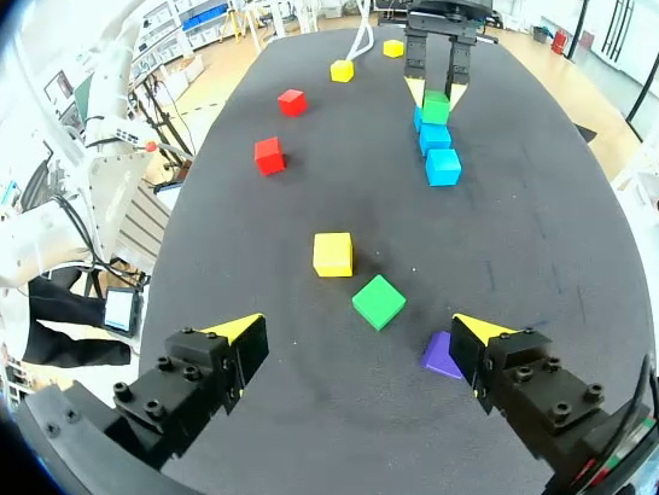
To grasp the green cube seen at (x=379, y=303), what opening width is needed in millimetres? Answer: 32
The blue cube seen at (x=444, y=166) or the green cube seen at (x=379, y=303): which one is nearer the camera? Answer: green cube
